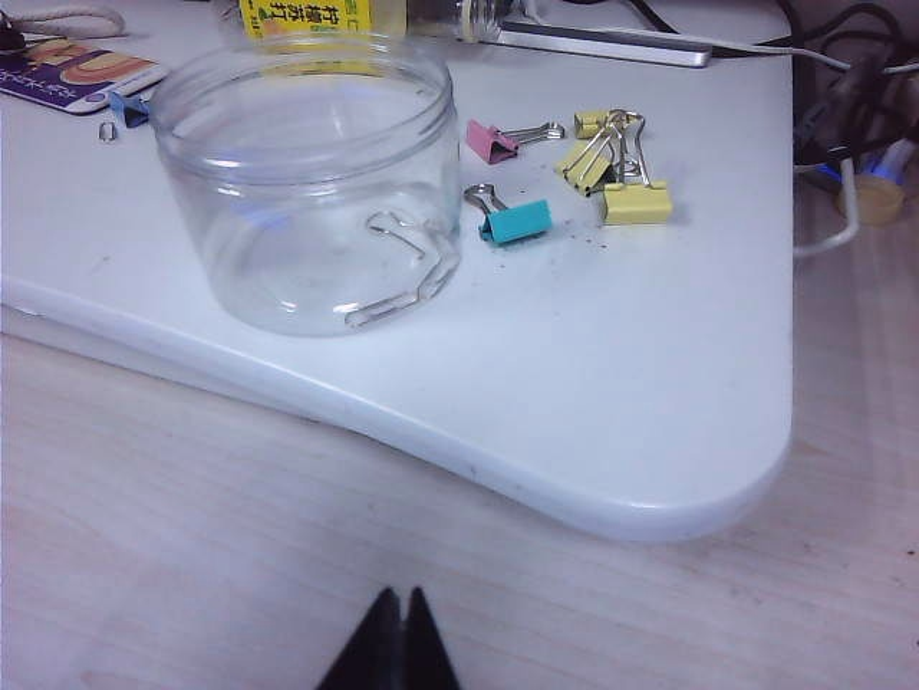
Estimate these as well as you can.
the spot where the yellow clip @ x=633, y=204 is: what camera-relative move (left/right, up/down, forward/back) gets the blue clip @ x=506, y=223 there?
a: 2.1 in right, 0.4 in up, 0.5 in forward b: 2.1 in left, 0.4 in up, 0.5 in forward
a: 2.1 in right, 0.4 in up, 0.5 in forward
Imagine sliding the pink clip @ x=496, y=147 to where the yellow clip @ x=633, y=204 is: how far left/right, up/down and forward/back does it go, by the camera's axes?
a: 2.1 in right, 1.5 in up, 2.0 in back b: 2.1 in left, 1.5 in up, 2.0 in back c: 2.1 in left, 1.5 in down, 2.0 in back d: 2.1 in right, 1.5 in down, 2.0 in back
d: 2.1 in right, 1.5 in down, 2.0 in back
